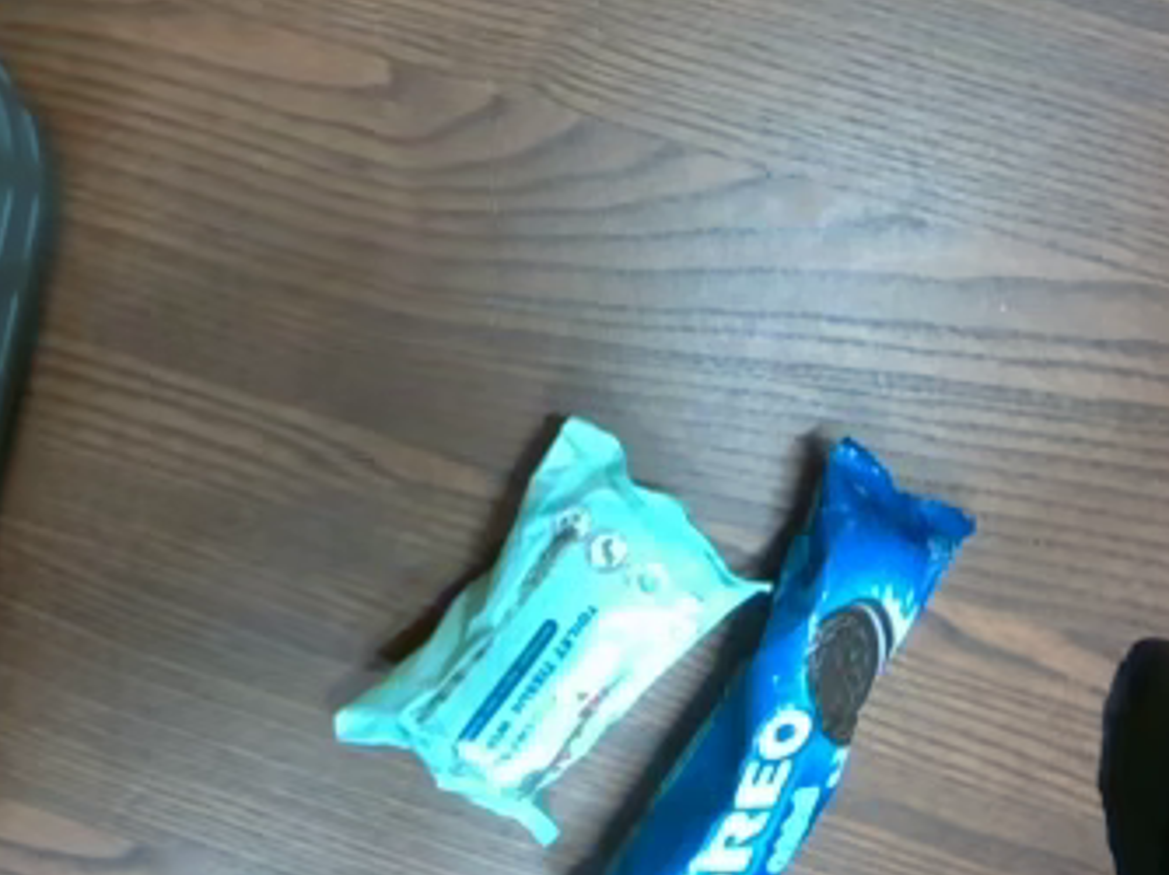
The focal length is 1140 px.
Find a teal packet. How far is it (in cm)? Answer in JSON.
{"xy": [607, 589], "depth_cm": 35.7}
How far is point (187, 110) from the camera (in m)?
0.394
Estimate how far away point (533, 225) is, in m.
0.390
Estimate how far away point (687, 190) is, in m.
0.388
